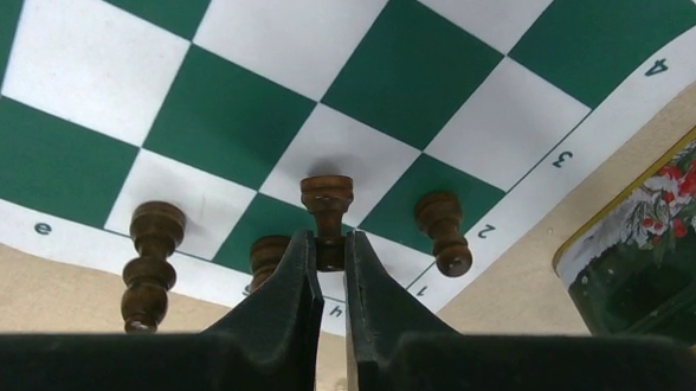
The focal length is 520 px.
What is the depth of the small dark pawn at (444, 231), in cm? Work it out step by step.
Physical span ~ 2.9 cm
Edges: (431, 193), (459, 275)
Span in the image = sqrt((459 - 431)**2 + (275 - 193)**2) = 87 px
Depth = focal length * physical span / span in the image = 520 * 2.9 / 87 = 17.3 cm
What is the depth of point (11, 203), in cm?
15.5
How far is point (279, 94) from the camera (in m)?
0.140
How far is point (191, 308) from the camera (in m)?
0.200
